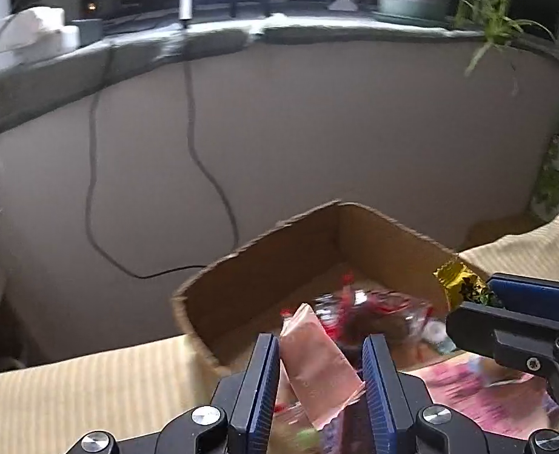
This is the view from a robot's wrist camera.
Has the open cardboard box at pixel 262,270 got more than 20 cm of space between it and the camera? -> Yes.
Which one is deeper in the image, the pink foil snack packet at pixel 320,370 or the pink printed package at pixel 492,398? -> The pink printed package.
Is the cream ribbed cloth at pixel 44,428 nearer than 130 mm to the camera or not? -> No.
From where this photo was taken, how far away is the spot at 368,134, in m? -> 0.590 m.
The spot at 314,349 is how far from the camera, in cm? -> 10.7 cm.
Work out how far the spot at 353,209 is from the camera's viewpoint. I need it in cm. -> 30.6 cm.
